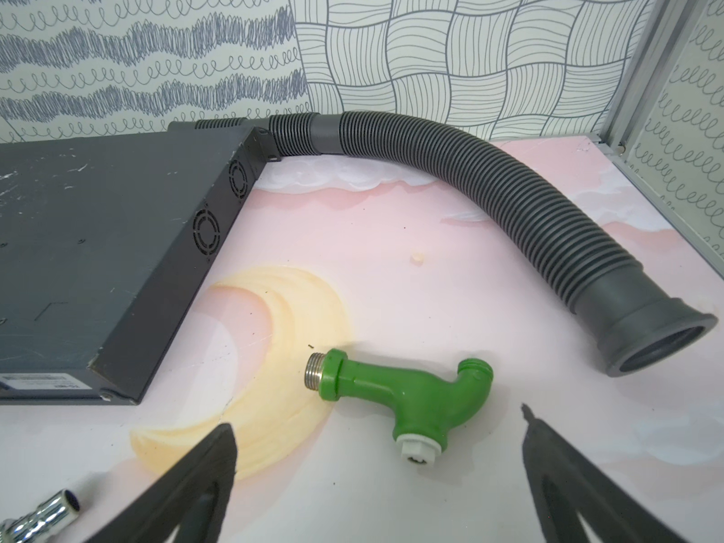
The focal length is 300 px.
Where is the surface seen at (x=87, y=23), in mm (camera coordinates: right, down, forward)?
(-305, -257, 349)

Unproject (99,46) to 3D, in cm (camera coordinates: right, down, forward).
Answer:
(-30.3, -24.4, 36.4)

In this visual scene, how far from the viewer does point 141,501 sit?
2.70 inches

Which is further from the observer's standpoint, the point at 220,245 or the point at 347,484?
the point at 220,245

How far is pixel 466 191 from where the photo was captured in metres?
0.28

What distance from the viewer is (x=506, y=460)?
0.517ft

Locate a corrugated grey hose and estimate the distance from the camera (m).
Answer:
(510,188), 0.234 m

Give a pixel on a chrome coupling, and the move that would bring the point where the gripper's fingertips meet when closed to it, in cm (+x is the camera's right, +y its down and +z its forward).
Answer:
[40, 513], offset (-15.8, 5.8, 5.9)

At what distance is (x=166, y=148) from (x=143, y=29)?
128mm

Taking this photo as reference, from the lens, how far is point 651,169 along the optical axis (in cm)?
35.8

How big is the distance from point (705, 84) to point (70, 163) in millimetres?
676

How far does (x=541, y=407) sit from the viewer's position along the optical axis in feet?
0.56

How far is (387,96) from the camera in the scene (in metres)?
0.38

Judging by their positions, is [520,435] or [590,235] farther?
[590,235]

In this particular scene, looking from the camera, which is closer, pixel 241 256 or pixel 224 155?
pixel 241 256

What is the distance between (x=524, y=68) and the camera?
0.35 metres

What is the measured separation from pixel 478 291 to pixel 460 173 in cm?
10.9

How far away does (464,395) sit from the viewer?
0.16 meters

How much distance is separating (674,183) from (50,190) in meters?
0.67

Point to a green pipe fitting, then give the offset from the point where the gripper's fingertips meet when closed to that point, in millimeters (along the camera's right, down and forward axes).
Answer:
(412, 390), offset (22, 10, 68)
